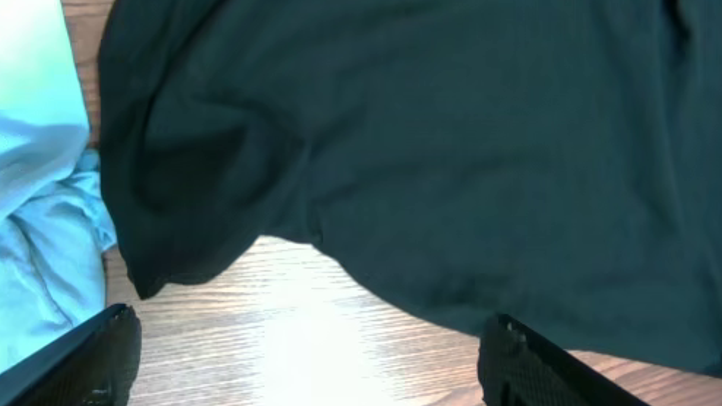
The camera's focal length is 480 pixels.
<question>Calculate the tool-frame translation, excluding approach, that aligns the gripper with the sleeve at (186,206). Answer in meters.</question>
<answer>0.076 meters to the left, 0.078 meters down</answer>
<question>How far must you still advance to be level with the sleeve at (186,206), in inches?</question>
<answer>around 6.9 inches</answer>
